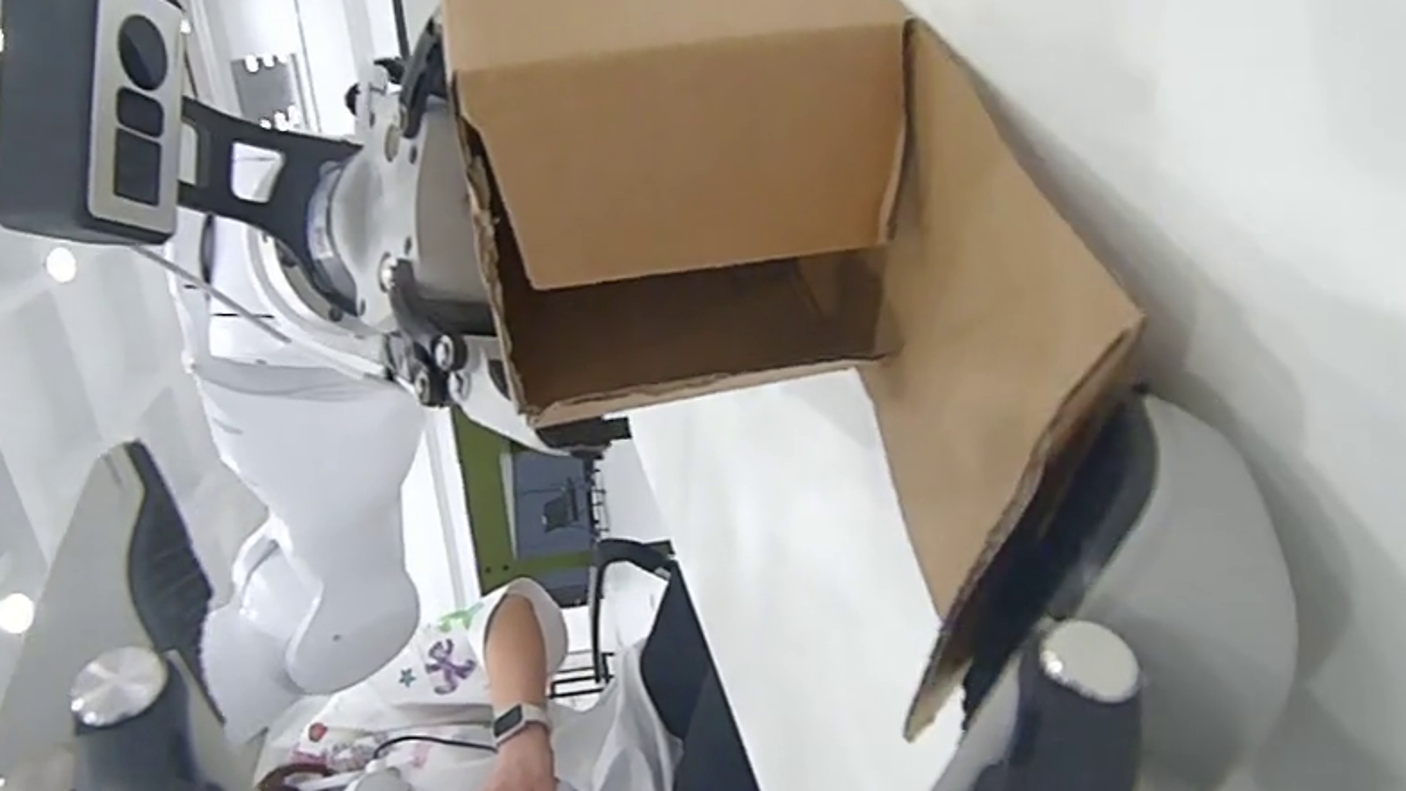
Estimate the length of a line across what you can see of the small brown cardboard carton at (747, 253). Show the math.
Real size ≈ 8.2 cm
Endpoints: (620, 411), (928, 31)
Size in the image = sqrt((928 - 620)^2 + (411 - 31)^2) = 489 px
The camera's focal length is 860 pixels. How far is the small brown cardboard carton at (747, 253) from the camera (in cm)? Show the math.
Depth = focal length * real size / size in the image = 860 * 8.2 / 489 = 14.4 cm
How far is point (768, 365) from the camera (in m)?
0.159
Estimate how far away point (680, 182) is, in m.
0.139
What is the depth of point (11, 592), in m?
4.678
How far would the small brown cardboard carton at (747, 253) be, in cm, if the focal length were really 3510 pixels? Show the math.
Depth = focal length * real size / size in the image = 3510 * 8.2 / 489 = 58.9 cm
